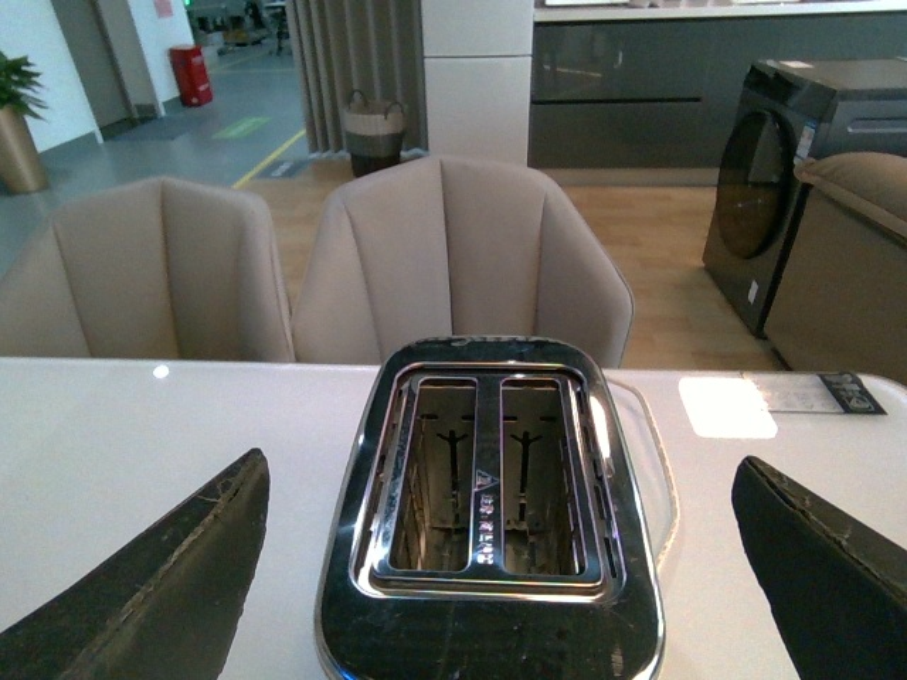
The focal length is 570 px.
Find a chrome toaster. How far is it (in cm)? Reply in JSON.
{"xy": [489, 556], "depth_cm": 25.6}
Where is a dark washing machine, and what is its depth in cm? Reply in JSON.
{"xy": [842, 112], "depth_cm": 164.6}
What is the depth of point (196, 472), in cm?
57.3
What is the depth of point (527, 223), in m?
0.864
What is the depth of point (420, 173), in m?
0.856
